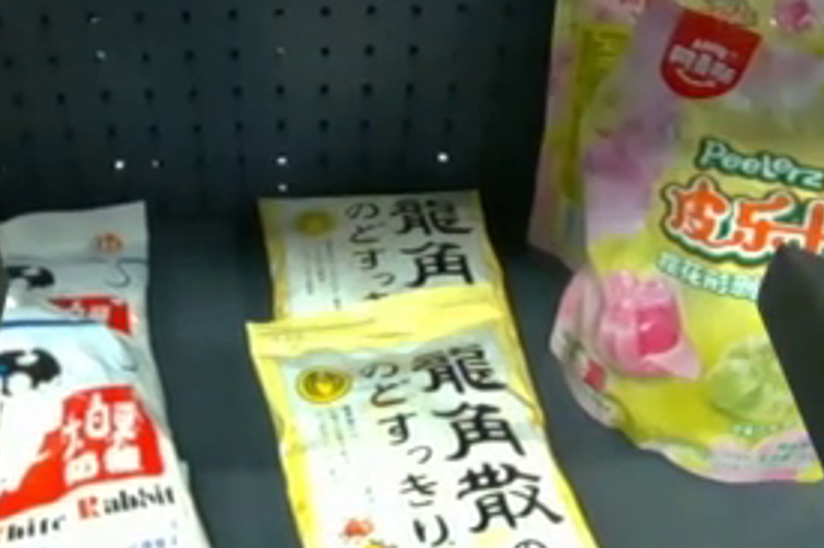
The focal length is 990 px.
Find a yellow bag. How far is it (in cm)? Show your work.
Position in the image: (432, 507)
Edge pixels: (292, 506), (549, 450)
Span in the image = √((549 − 292)² + (506 − 450)²) = 263 px
Actual span ≈ 10.4 cm
Distance from the camera = focal length × actual span ÷ span in the image = 990 × 10.4 ÷ 263 = 39.1 cm
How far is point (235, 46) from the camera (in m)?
0.445
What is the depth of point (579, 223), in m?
0.427
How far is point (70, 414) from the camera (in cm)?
35.9
